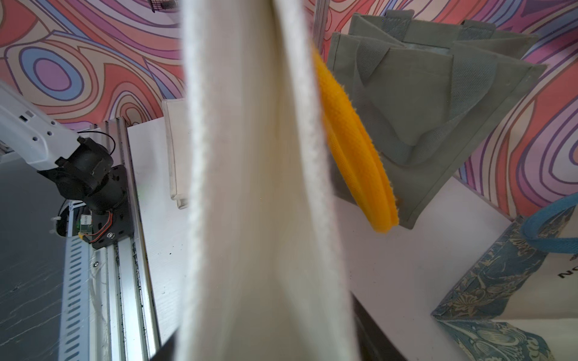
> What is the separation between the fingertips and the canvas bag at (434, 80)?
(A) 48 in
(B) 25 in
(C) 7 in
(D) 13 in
(D)
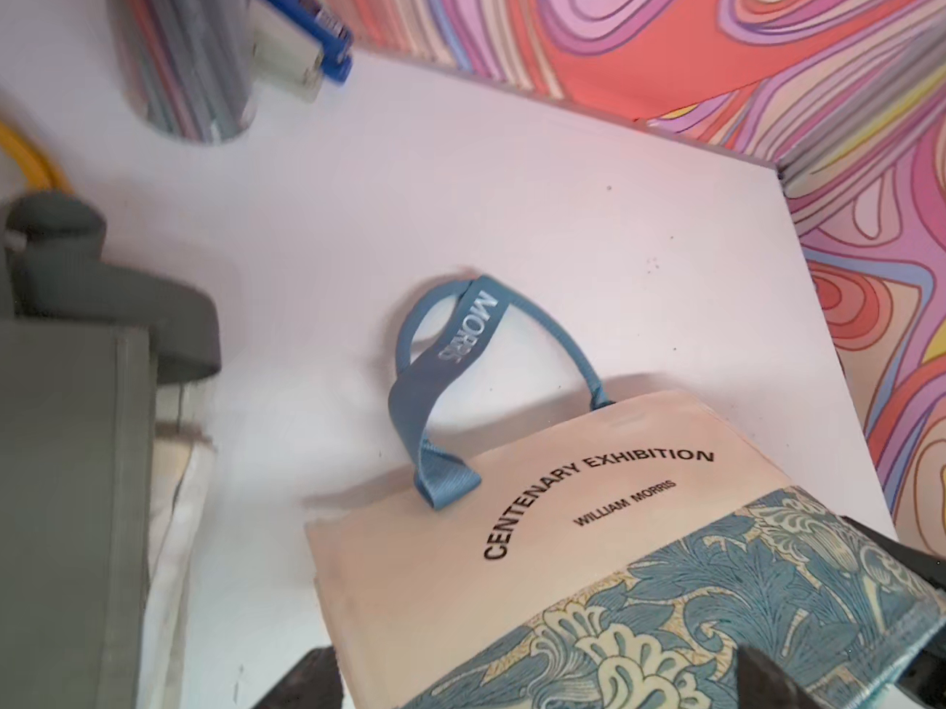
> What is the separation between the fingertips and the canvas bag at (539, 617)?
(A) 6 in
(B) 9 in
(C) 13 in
(A)
